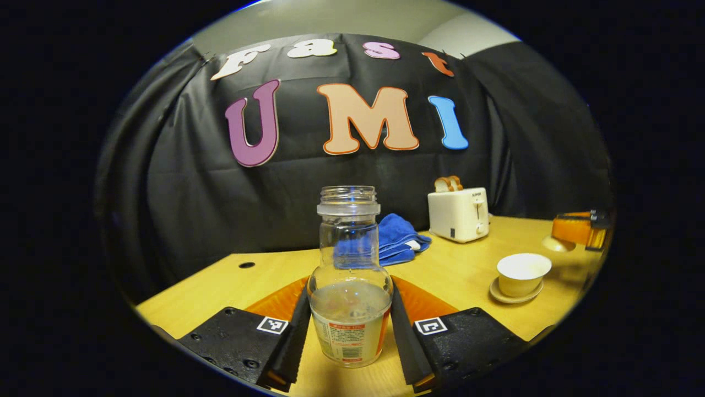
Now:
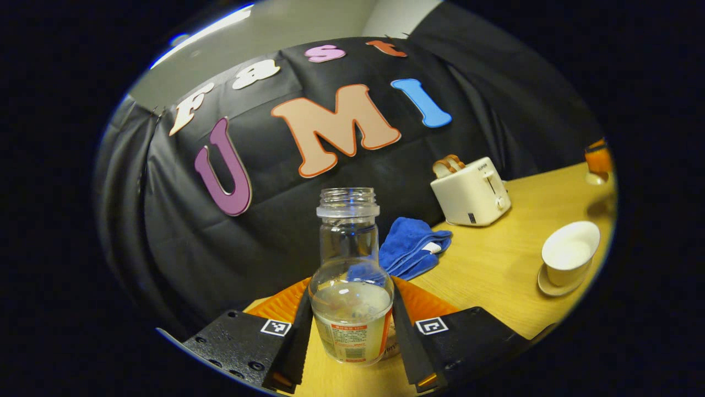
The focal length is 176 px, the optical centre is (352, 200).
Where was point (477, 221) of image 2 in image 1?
[455, 237]
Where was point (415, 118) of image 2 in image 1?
[436, 134]
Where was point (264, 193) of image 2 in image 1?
[283, 154]
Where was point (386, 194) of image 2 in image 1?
[388, 191]
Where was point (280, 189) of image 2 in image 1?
[300, 155]
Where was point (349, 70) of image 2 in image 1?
[396, 73]
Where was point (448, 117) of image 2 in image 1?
[466, 143]
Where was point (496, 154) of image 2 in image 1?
[494, 188]
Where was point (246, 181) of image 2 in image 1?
[275, 138]
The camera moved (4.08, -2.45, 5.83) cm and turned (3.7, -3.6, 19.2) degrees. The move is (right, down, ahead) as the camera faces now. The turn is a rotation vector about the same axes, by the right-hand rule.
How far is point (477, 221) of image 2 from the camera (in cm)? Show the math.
In image 1: (455, 237)
Lens distortion: too large to triangulate
Depth by eye ≈ 33.3 cm
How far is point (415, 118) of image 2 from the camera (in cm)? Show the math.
In image 1: (436, 134)
Lens distortion: too large to triangulate
Depth by eye ≈ 50.7 cm
